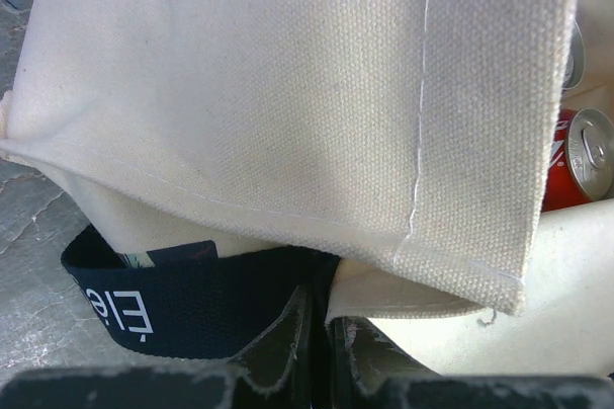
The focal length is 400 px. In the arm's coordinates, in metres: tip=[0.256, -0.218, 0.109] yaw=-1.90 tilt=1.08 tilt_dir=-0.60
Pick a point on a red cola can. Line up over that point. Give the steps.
Red cola can: pixel (588, 159)
Where the gripper would land: (323, 293)
Error right in the image ≈ 0.153 m
Error up in the image ≈ 0.070 m
Image right, in the arm's axes = (cos(yaw), sin(yaw)) = (cos(-1.90), sin(-1.90)) = (-0.323, -0.946)
Image up, in the arm's axes = (-sin(yaw), cos(yaw)) = (0.946, -0.323)
Move = error right · image right + error up · image up = 0.153 · (-0.323, -0.946) + 0.070 · (0.946, -0.323) = (0.017, -0.167) m
Goal = tip + move = (0.256, -0.218) + (0.017, -0.167) = (0.273, -0.385) m
Length of the move = √(0.017² + (-0.167)²) = 0.168 m
Lined up to begin with (within 0.02 m)? 0.168 ≥ 0.02, so no
